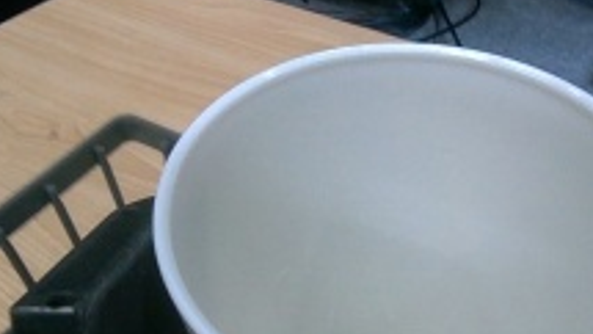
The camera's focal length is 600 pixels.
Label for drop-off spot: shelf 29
**What is the true 3D distance from the empty white paper cup @ (423, 288) to pixel (197, 111)? A rough figure will do. Don't use digits.**
Two hundred sixty-five millimetres

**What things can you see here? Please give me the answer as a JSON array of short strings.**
["white round open container", "wooden surface", "dark slatted frame", "black plastic part", "dark cables", "grey floor"]

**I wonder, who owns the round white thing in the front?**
I can't tell from the photo who owns it.

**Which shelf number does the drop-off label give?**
Shelf 29

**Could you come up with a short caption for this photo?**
Looking into an empty white container

**quick q: pixel (158, 153) farther from cam than the empty white paper cup @ (423, 288)? Return a boolean.**
True

